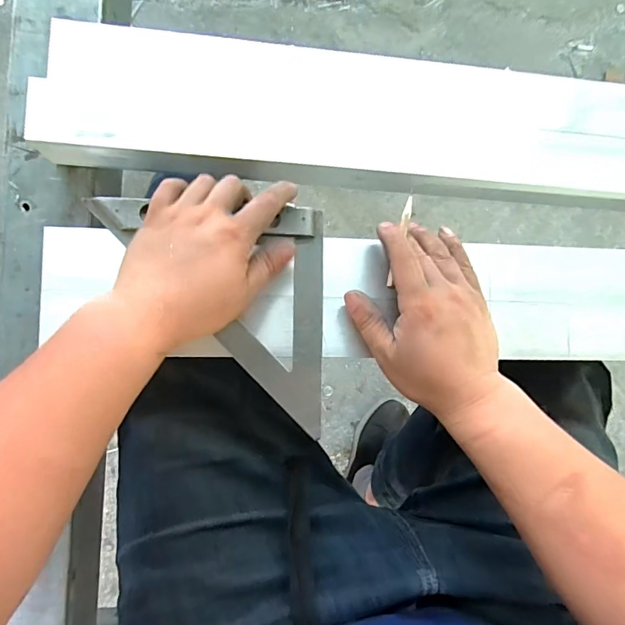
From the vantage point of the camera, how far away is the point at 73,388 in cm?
24.5

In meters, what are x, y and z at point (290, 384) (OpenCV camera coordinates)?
(-0.018, 0.059, 0.354)

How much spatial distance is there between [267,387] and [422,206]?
0.62 meters

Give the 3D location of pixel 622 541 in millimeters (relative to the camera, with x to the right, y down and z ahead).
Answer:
(185, 138, 262)

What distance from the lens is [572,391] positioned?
451 mm

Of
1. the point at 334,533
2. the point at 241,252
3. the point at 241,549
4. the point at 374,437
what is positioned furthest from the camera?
the point at 374,437

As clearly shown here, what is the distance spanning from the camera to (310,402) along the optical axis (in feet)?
1.17

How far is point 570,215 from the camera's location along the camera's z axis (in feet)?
3.01

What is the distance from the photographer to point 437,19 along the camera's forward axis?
0.90 meters

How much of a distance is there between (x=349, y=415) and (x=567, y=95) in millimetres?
609

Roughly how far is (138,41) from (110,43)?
2.3cm

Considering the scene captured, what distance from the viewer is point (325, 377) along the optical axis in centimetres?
84.3

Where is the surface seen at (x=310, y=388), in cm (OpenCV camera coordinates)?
(-0.2, 6.3, 35.6)

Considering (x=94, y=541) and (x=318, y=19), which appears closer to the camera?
(x=94, y=541)

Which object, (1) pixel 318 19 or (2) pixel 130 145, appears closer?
(2) pixel 130 145

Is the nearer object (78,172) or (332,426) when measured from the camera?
(78,172)

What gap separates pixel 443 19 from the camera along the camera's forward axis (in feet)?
2.94

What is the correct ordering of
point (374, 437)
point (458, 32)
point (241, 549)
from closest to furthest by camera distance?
point (241, 549)
point (374, 437)
point (458, 32)

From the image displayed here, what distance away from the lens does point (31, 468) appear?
227 mm

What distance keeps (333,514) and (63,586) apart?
24.1 cm

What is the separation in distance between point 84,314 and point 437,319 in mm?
239

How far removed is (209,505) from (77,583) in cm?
16.0

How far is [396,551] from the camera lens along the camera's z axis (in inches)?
14.52
